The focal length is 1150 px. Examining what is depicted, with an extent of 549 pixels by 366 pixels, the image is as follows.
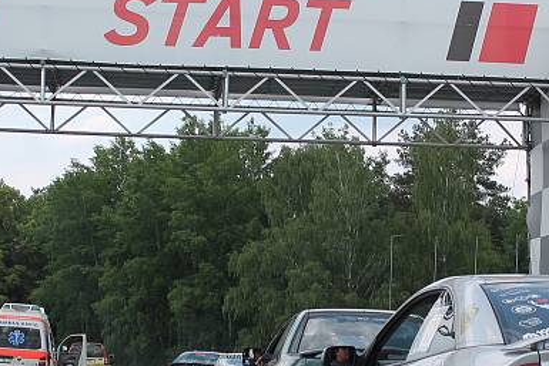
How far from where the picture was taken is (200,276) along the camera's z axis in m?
75.6

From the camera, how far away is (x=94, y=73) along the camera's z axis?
17.7 meters

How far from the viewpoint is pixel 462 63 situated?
17.4m

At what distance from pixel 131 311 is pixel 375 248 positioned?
2464 centimetres

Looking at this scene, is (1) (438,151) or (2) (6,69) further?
(1) (438,151)

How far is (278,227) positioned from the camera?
212 ft

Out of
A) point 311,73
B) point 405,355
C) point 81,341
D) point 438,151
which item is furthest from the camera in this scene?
point 438,151

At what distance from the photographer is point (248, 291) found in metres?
65.0

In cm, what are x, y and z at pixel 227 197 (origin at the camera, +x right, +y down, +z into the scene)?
(-313, 97, 7735)

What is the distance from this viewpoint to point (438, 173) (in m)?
60.7

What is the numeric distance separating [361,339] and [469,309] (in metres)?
5.50

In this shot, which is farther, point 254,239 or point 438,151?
point 254,239

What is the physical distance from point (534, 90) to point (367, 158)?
45244mm

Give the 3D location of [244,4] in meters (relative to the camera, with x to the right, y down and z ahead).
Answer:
(-0.44, -2.66, 17.46)

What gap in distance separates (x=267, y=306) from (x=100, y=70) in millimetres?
45928

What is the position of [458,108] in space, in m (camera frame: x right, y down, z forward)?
(3.13, -1.27, 19.44)

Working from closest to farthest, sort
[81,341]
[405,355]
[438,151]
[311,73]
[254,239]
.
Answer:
1. [405,355]
2. [311,73]
3. [81,341]
4. [438,151]
5. [254,239]

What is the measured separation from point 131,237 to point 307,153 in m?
20.5

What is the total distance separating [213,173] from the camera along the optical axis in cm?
7727

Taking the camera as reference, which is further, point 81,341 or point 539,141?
point 81,341

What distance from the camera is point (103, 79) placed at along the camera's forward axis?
17.5 meters

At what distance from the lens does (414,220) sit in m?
60.7

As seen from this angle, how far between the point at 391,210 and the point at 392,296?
628 centimetres
